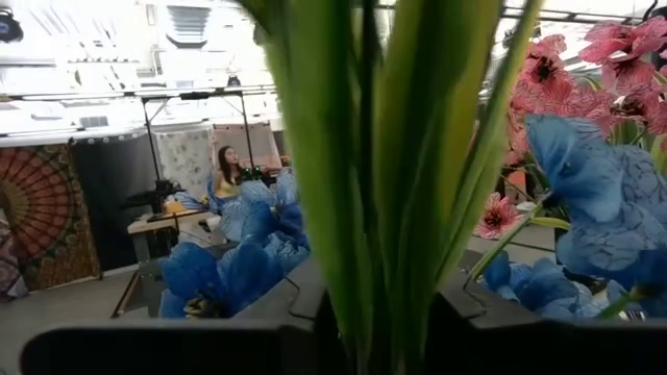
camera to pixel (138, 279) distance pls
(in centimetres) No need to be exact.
381

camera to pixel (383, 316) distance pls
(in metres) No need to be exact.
0.06

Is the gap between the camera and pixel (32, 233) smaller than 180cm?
no

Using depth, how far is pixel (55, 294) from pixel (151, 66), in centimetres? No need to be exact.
275

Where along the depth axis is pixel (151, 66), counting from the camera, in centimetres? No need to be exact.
340

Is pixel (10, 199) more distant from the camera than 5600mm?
no

